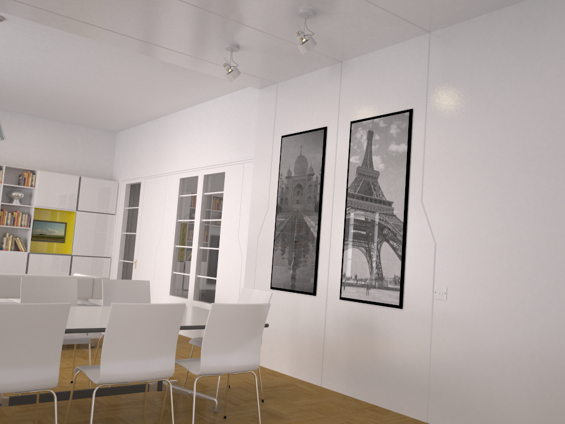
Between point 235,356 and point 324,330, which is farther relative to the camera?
point 324,330

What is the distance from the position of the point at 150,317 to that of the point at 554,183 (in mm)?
2869

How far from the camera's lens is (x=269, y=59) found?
5.81 metres

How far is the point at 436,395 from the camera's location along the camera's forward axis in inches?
173

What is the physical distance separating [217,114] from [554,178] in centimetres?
520

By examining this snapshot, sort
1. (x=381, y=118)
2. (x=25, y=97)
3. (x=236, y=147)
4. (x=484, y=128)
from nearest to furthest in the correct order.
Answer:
(x=484, y=128) < (x=381, y=118) < (x=236, y=147) < (x=25, y=97)

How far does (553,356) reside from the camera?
3.70 meters

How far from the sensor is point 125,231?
1045cm

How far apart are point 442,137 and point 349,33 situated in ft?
4.28

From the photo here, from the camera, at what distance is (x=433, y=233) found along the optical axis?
4.59m

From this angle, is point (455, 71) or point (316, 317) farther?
point (316, 317)

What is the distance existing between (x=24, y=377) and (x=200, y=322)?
4.76 ft

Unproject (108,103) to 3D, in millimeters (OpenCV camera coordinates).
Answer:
(-2807, -1741, 8890)

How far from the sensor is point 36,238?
398 inches

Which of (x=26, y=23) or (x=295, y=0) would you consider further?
(x=26, y=23)

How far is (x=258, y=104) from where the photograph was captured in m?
6.89

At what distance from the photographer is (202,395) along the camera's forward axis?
4.37 metres

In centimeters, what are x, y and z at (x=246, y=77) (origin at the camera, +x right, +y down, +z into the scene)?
(-42, -158, 648)

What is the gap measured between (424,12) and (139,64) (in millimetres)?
3790

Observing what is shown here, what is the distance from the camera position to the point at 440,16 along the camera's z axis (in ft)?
14.8

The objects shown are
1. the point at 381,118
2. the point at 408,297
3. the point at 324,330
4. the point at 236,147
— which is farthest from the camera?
the point at 236,147

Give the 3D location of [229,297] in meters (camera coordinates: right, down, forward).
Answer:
(-0.70, 1.12, 7.25)

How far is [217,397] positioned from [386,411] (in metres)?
1.46
